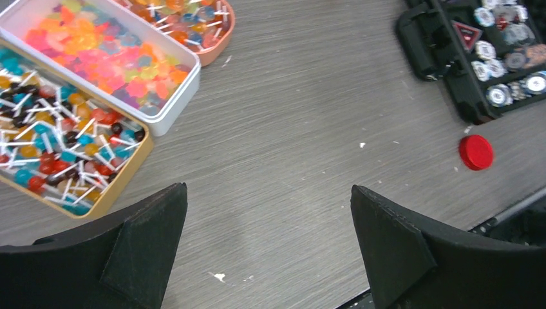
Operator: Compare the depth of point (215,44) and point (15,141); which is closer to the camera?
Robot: Point (15,141) is in front.
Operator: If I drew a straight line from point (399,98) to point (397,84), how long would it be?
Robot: They're about 0.026 metres apart.
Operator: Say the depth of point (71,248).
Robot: The camera is 0.064 metres from point (71,248).
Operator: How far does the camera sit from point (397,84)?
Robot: Close to 0.485 metres.
